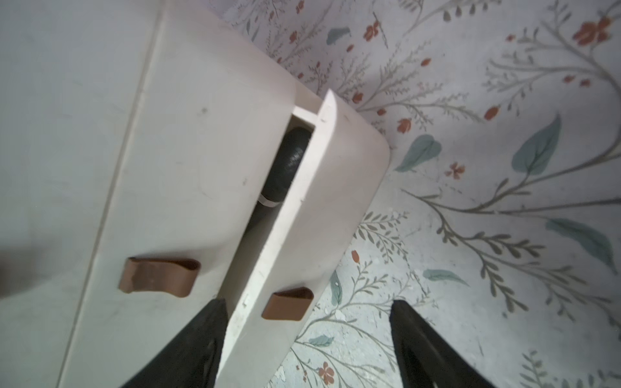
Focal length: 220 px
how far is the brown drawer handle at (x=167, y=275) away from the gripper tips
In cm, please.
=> 8.9
